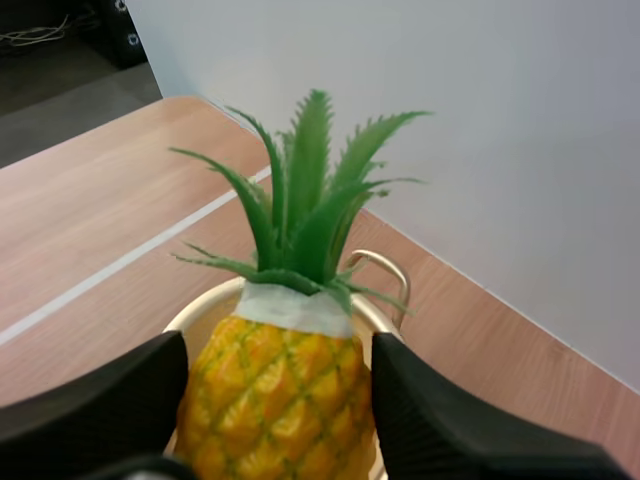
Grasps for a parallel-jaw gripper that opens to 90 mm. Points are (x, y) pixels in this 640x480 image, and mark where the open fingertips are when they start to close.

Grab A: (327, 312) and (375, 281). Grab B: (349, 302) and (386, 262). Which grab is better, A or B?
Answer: B

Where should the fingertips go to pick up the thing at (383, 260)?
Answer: [[336, 288], [370, 263]]

